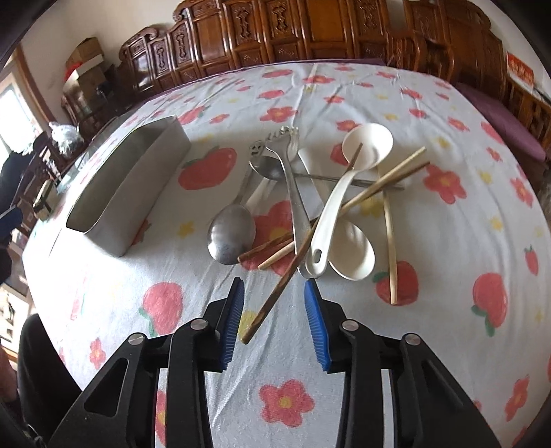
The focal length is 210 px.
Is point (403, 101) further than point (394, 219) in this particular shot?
Yes

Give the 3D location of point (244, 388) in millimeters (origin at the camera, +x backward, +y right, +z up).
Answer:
(-112, -20, -102)

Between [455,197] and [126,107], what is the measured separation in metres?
2.18

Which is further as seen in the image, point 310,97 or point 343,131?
point 310,97

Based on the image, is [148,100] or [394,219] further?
[148,100]

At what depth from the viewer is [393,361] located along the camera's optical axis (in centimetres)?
6.2

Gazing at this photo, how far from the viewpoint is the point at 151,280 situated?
0.17m

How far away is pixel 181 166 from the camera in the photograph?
259 mm

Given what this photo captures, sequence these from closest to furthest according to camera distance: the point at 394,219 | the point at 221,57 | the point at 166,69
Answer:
1. the point at 394,219
2. the point at 221,57
3. the point at 166,69

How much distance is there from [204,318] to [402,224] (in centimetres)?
15.7

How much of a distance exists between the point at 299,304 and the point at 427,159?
0.692ft

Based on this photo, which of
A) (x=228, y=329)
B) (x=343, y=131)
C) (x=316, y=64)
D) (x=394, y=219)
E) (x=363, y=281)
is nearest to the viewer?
(x=228, y=329)

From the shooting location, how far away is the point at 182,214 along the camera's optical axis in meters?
0.21

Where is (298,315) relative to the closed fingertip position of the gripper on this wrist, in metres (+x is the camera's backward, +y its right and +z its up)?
(-0.004, 0.015, -0.018)

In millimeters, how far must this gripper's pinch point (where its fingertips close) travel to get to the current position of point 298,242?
41

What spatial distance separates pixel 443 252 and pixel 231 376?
18.2 cm

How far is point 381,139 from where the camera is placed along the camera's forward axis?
17.9 centimetres

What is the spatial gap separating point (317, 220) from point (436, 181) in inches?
5.52

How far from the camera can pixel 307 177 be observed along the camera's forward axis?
0.645ft

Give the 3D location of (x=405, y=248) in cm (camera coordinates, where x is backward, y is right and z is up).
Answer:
(-14.0, 10.1, -1.2)

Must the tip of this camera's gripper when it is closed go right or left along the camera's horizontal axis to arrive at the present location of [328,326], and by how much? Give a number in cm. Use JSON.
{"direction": "right", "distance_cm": 2.1}

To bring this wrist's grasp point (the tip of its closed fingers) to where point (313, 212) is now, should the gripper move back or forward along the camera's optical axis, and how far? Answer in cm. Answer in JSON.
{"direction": "forward", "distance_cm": 4.6}

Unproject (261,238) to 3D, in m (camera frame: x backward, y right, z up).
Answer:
(-0.172, -0.010, -0.005)

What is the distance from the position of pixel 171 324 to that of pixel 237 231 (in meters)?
0.09

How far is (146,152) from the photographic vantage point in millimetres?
203

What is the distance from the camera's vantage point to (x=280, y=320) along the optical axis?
13.4 cm

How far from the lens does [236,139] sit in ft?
0.87
